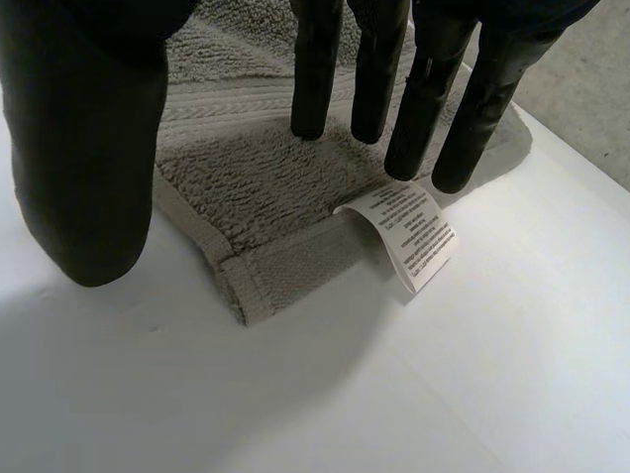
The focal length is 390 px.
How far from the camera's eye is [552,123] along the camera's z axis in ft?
1.751

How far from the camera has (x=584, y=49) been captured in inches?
19.23

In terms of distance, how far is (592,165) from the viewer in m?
0.519

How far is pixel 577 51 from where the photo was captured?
1.617 feet

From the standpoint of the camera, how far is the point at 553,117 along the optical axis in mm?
531

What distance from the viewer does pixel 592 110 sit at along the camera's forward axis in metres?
0.504

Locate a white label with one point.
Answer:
[409,232]
